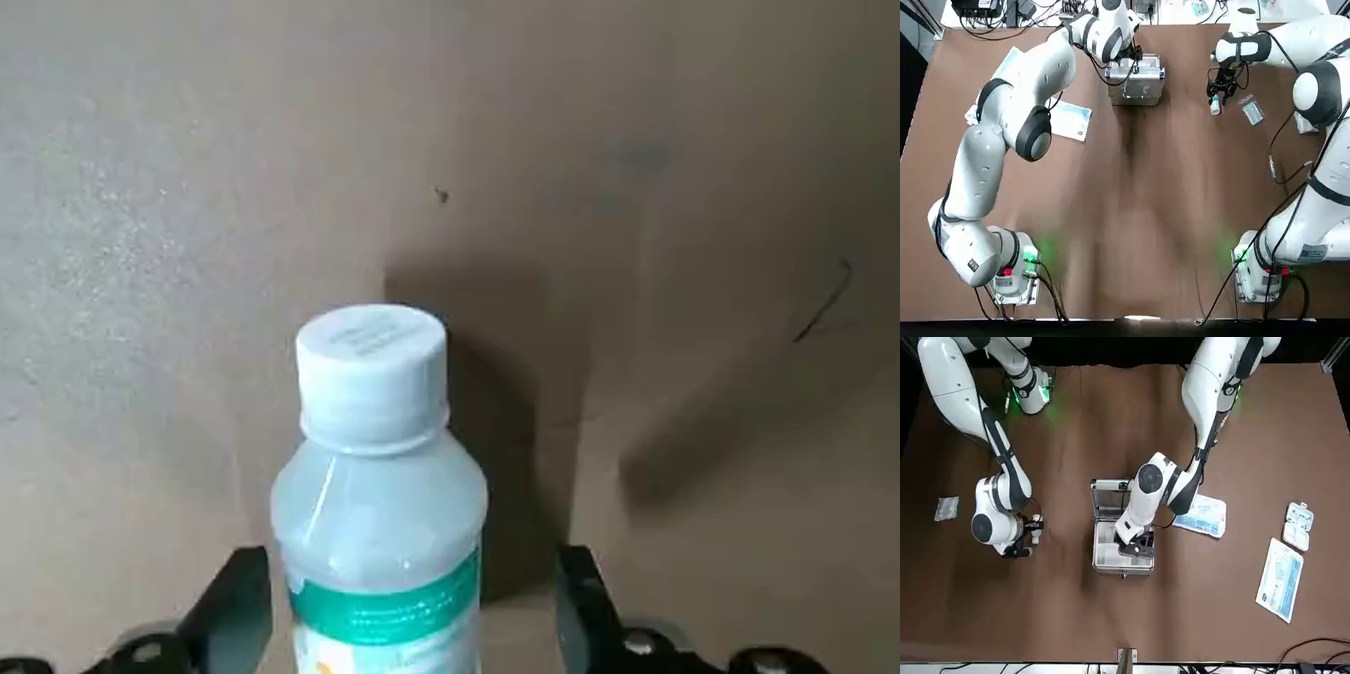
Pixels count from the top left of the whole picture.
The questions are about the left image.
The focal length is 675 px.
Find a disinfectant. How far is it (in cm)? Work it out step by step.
Pixel: (379, 556)
Opposite edges: (272, 524), (484, 524)
Size in pixels = 484 − 272 = 212 px
Actual size ≈ 4.3 cm
Depth = focal length × actual size ÷ size in pixels = 675 × 4.3 ÷ 212 = 13.7 cm
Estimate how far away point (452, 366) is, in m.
0.157
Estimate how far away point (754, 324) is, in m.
0.148
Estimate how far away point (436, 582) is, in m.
0.133
